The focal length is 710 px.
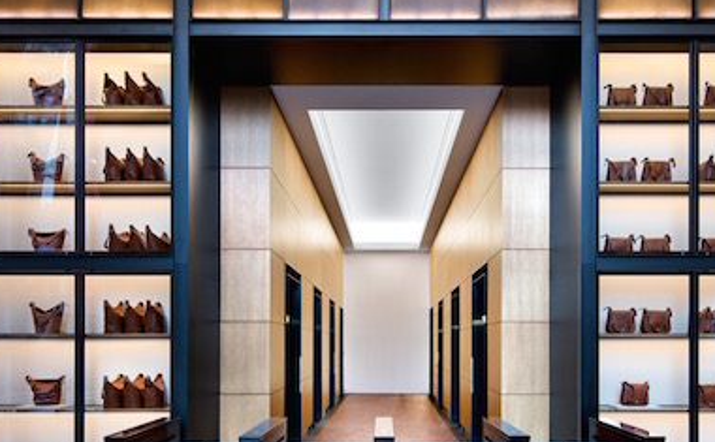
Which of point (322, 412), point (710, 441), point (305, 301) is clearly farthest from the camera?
point (322, 412)

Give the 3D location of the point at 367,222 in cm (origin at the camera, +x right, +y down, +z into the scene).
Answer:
(31, 7, 2054)

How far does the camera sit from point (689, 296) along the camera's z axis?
6.49m

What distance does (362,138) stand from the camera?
1176cm

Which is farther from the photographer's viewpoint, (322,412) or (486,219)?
(322,412)

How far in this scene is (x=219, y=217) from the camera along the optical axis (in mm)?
8083

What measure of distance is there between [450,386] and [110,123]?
29.5ft

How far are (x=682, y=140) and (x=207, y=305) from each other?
199 inches

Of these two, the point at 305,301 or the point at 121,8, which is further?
the point at 305,301

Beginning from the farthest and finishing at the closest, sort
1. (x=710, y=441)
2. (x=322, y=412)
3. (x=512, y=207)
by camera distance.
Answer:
(x=322, y=412), (x=512, y=207), (x=710, y=441)

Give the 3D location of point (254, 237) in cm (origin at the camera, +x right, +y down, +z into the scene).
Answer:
(-115, 20, 806)

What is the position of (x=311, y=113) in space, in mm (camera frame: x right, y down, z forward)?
(-602, -1405, 9514)

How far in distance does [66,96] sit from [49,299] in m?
1.94

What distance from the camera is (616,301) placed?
6683 millimetres

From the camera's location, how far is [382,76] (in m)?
7.72

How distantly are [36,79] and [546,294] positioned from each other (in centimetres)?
567

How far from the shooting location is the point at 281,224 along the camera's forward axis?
8.97m

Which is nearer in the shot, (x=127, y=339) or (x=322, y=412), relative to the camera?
(x=127, y=339)

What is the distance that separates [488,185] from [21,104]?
17.8ft

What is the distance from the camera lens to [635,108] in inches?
267

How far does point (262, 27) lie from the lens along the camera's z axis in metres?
6.94

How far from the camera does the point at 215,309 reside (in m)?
7.78

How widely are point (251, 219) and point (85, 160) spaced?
1903mm
